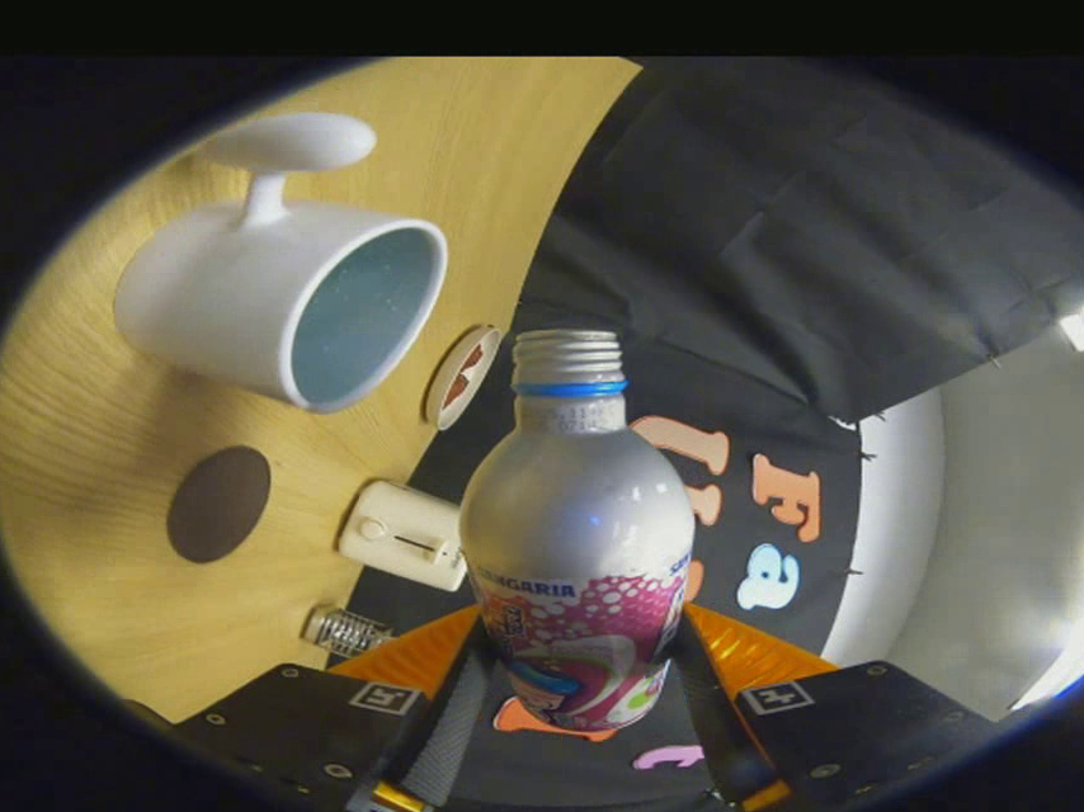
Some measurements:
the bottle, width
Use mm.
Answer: 60 millimeters
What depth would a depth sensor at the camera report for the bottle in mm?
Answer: 91 millimeters
